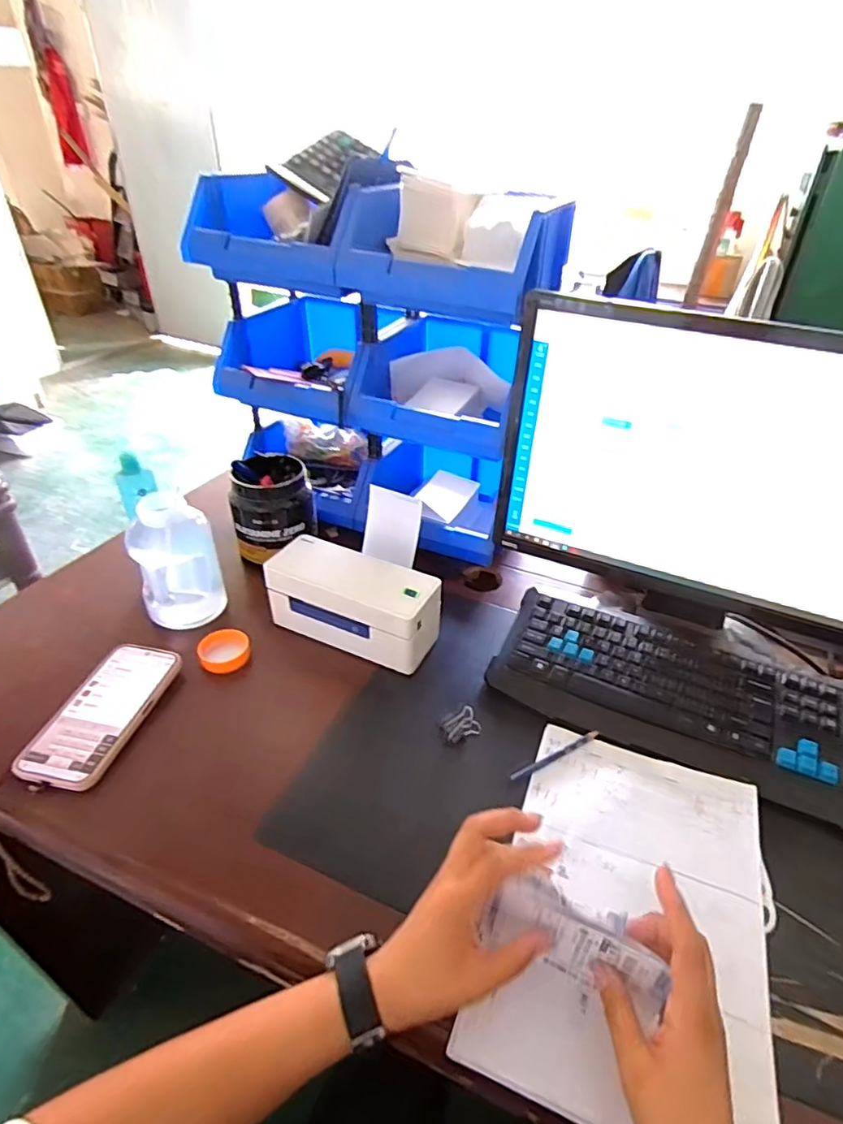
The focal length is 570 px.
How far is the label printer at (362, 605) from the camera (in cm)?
68.8
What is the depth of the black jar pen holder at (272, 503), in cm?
79.9
